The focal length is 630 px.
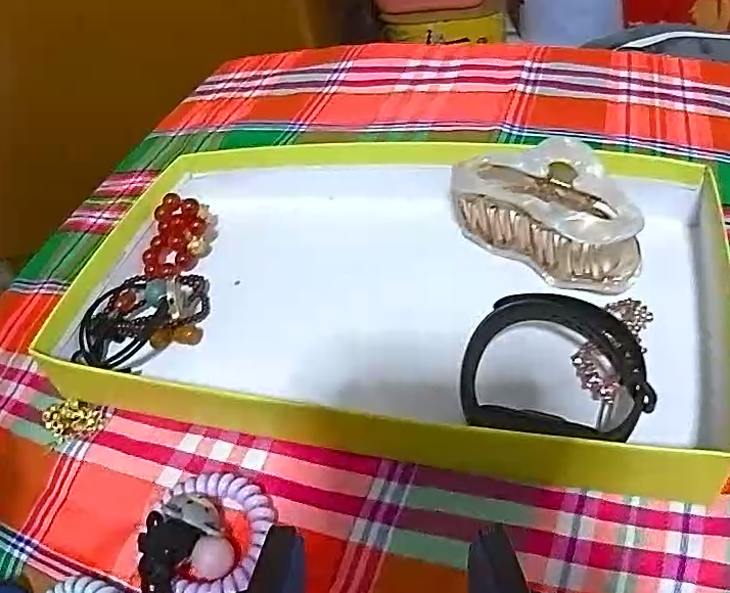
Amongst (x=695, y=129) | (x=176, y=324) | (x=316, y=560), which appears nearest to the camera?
(x=316, y=560)

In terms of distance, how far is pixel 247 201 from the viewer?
34.5 centimetres

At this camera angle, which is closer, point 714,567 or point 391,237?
point 714,567

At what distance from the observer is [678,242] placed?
260 mm

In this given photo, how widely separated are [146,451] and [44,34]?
80.7 centimetres

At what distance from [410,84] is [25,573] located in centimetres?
36.5

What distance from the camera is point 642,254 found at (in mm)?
258

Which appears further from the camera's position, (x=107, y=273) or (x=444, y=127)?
(x=444, y=127)

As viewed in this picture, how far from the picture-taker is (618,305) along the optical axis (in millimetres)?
237

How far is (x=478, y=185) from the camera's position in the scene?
0.260 meters

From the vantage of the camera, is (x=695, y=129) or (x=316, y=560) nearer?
(x=316, y=560)

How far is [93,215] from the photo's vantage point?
1.259ft

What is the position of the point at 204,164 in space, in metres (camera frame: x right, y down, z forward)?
(-0.089, -0.076, 0.342)

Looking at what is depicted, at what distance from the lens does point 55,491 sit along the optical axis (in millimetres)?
236

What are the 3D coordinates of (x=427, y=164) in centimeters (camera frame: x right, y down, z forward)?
(3.0, -6.5, 30.1)

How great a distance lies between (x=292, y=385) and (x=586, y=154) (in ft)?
0.501

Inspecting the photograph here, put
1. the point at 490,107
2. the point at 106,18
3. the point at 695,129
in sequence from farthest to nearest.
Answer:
1. the point at 106,18
2. the point at 490,107
3. the point at 695,129

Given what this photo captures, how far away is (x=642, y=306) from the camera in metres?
0.235

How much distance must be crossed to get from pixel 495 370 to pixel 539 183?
0.269 feet

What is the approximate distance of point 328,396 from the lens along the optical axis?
0.239m

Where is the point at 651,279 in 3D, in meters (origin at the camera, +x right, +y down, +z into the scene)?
(0.121, -0.010, 0.248)

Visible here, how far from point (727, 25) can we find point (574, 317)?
1.098 m

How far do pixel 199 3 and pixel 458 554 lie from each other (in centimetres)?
77.5
